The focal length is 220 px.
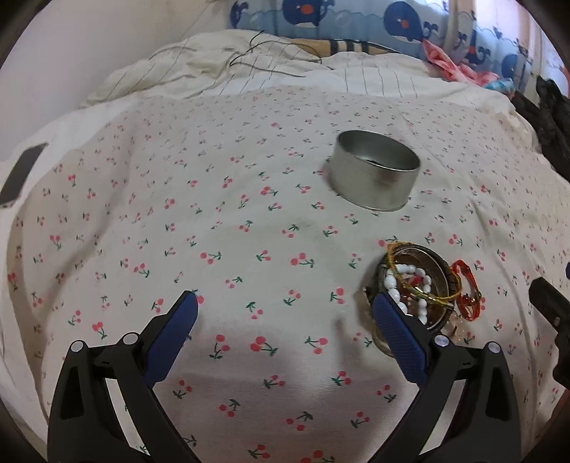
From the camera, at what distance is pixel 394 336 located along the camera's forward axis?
0.267ft

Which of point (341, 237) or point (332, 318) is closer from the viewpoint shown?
point (332, 318)

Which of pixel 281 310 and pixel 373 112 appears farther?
pixel 373 112

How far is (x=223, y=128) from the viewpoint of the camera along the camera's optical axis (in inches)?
12.74

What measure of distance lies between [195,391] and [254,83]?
2.232 feet

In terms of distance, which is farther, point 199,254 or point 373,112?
point 373,112

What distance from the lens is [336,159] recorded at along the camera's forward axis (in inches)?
8.46

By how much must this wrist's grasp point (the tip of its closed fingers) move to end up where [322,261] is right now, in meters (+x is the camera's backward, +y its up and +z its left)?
(-0.048, 0.011, -0.032)

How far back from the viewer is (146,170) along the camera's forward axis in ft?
0.913

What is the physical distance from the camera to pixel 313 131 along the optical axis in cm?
32.3

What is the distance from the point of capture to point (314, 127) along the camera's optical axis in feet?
1.087

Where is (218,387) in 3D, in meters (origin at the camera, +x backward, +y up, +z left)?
(-0.105, -0.094, 0.039)

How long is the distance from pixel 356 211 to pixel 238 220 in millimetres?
114

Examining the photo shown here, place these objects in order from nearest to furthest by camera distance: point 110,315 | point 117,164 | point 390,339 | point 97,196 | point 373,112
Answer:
point 390,339, point 110,315, point 97,196, point 117,164, point 373,112

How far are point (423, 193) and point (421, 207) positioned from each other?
34 mm

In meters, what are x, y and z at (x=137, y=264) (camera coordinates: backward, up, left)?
(-0.182, -0.031, 0.145)

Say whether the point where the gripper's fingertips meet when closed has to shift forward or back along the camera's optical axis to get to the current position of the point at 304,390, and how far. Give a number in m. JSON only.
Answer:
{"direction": "back", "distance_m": 0.026}

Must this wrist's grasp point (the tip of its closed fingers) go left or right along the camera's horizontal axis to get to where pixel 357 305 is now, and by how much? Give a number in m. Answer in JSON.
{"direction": "right", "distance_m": 0.055}

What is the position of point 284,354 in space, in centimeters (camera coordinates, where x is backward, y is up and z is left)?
(-12.7, -7.9, -0.1)

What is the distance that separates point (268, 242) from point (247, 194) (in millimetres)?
67

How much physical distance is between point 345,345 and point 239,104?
1.625ft

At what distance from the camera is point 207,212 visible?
0.223m

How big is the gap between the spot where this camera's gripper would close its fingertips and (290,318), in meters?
0.033

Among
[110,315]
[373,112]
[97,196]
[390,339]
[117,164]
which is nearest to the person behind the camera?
[390,339]

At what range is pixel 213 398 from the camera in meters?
0.099

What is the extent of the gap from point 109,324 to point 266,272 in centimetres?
15.7

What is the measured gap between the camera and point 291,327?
14.4cm
